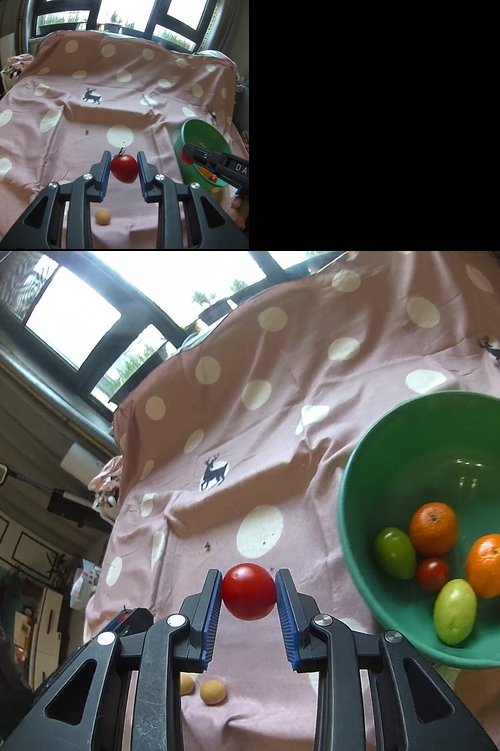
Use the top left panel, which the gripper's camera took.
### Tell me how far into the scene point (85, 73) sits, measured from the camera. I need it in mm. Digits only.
465

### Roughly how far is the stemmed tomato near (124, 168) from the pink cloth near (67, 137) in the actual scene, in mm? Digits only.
199

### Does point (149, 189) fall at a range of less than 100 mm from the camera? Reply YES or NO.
YES.

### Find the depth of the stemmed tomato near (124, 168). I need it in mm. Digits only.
104

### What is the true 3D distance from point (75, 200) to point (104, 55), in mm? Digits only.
565

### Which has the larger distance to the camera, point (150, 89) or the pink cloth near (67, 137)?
point (150, 89)

